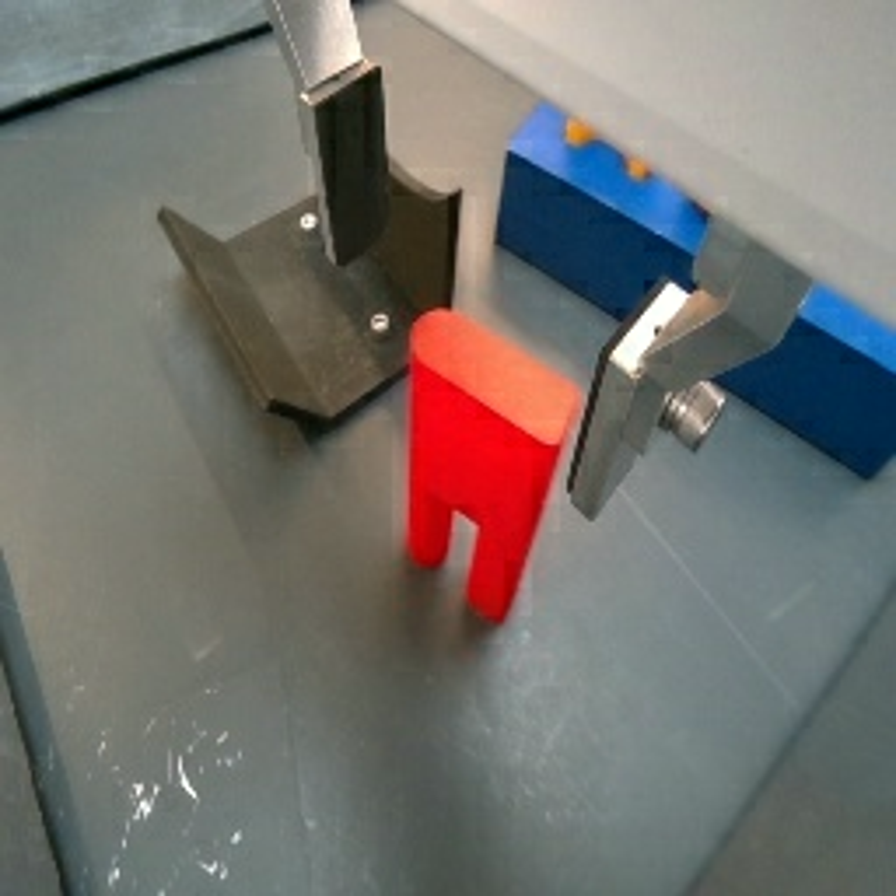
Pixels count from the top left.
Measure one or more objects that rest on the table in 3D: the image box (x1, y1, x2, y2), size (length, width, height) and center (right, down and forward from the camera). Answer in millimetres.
red plastic block: [410, 312, 581, 623]; [51, 22, 101]; [9, 13, 204] mm

